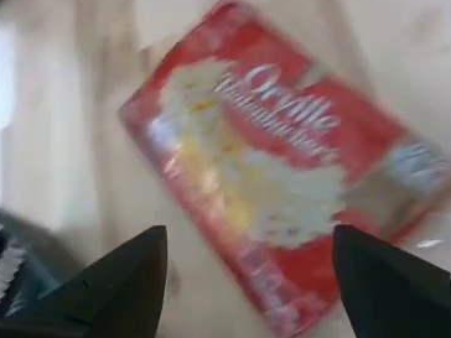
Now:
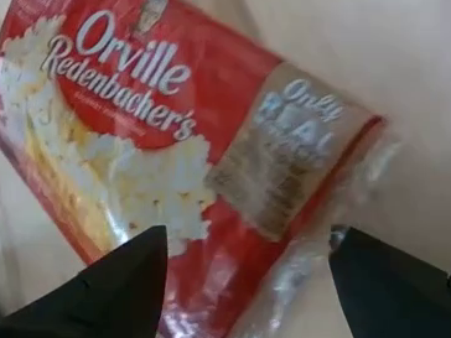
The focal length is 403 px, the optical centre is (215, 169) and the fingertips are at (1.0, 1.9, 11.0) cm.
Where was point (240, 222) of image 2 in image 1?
[362, 225]
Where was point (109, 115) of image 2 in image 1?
[266, 138]
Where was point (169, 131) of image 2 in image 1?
[315, 158]
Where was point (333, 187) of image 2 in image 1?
[430, 214]
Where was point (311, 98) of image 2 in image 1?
[428, 156]
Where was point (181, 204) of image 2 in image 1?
[315, 208]
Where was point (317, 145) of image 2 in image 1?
[427, 186]
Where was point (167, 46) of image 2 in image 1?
[322, 101]
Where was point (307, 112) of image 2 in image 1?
[424, 164]
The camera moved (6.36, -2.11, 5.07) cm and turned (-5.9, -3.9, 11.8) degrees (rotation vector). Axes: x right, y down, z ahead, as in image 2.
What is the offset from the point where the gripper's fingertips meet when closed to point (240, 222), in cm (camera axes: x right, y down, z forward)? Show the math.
Match in image 1: (362, 225)
Lens distortion: small
Without the rotation = (362, 225) rotated by (5.9, 3.9, -11.8) degrees = (397, 150)
Disparity in x = 397 - 240 = 157 px
Pixels from centre = 397 - 215 = 182 px
Depth = (focal length · move right - pixels from centre · move ahead) / disparity = (403 · 6.36 - 182 · 5.07) / 157 = (2563.08 - 922.74) / 157 = 1640.34 / 157 = 10.4 cm
Right of the camera = (x - centre x) · depth / focal length = (240 - 215) · 10.4 / 403 = 0.6 cm
Down from the camera = (y - centre y) · depth / focal length = (222 - 169) · 10.4 / 403 = 1.4 cm
From the fingertips = (right, down, depth) - fingertips = (0.6, 1.4, 10.4) - (1.0, 1.9, 11.0) = (-0.4, -0.5, -0.6) cm
Would closing now pinch that exact spot? yes
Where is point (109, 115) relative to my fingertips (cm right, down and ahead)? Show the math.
Match in image 1: (266, 138)
Lens distortion: small
Without the rotation = (266, 138) rotated by (5.9, 3.9, -11.8) degrees = (283, 83)
Disparity in x = 283 - 109 = 174 px
Pixels from centre = 283 - 215 = 68 px
Depth = (focal length · move right - pixels from centre · move ahead) / disparity = (403 · 6.36 - 68 · 5.07) / 174 = (2563.08 - 344.76) / 174 = 2218.32 / 174 = 12.7 cm
Right of the camera = (x - centre x) · depth / focal length = (109 - 215) · 12.7 / 403 = -3.3 cm
Down from the camera = (y - centre y) · depth / focal length = (115 - 169) · 12.7 / 403 = -1.7 cm
From the fingertips = (right, down, depth) - fingertips = (-3.3, -1.7, 12.7) - (1.0, 1.9, 11.0) = (-4.3, -3.6, 1.7) cm
Would closing now pinch that exact spot? no
